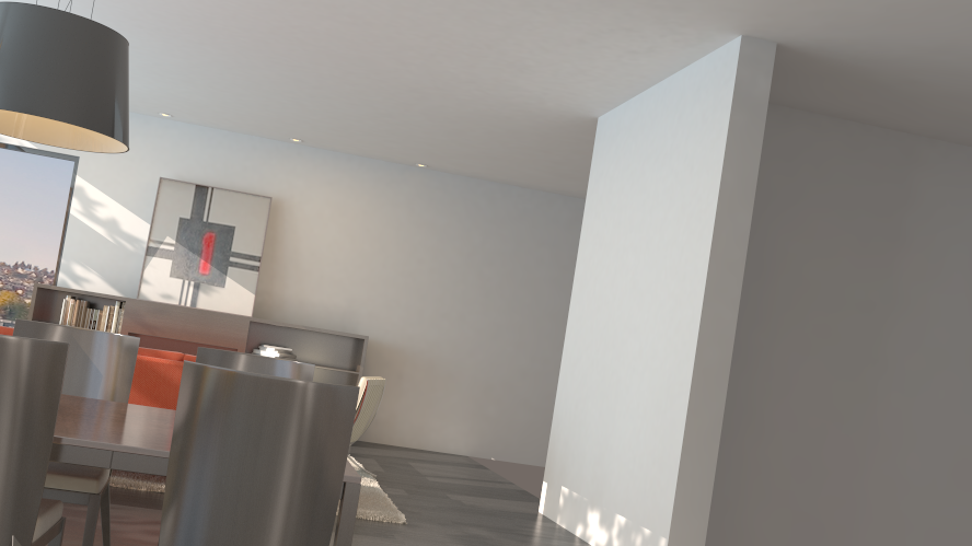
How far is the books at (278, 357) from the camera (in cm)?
1022.1
